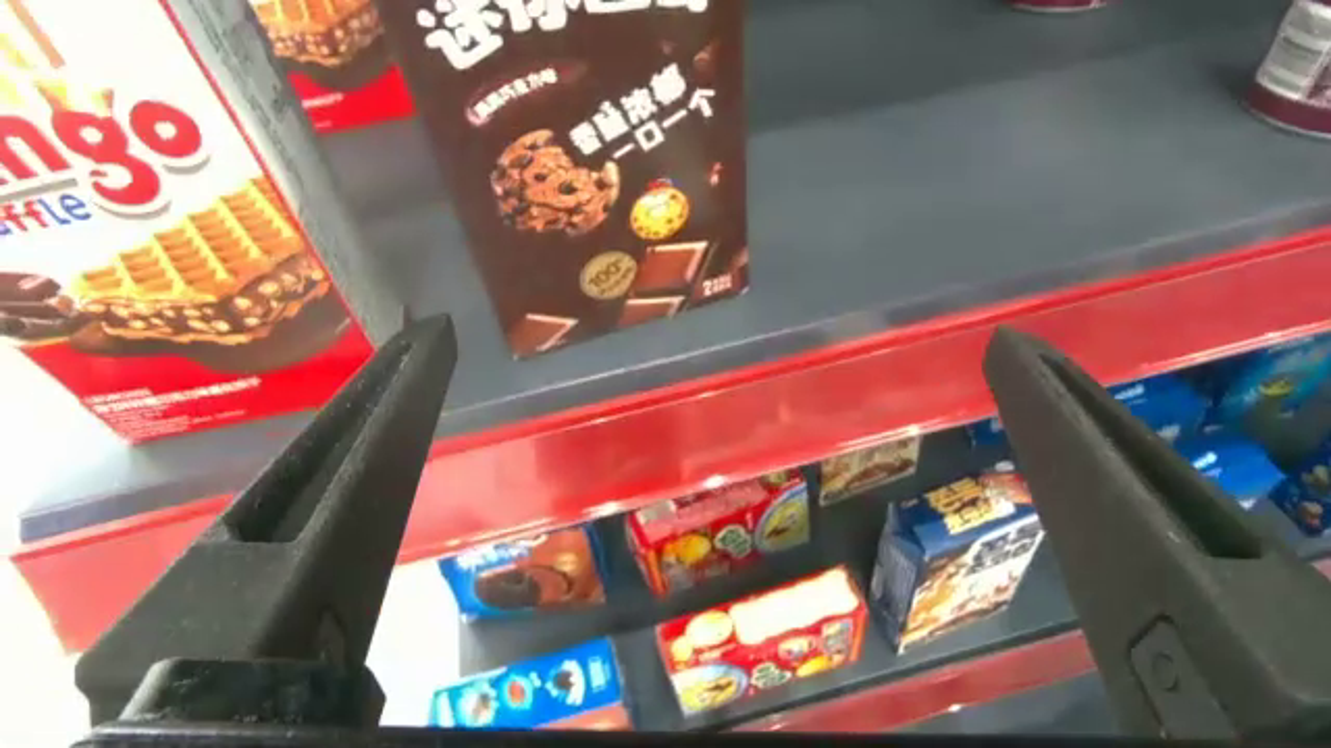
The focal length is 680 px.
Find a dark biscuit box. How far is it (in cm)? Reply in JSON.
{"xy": [579, 94], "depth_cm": 16.4}
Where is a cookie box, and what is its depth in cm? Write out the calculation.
Position in the image: (783, 634)
Edges: (669, 673), (866, 607)
Size in the image = √((866 - 669)² + (673 - 607)²) = 208 px
True size ≈ 13.8 cm
Depth = focal length · true size / size in the image = 680 · 13.8 / 208 = 45.1 cm
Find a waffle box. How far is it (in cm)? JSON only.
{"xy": [181, 246], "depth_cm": 17.7}
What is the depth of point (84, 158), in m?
0.156
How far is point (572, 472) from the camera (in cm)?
22.2
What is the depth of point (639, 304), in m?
0.221
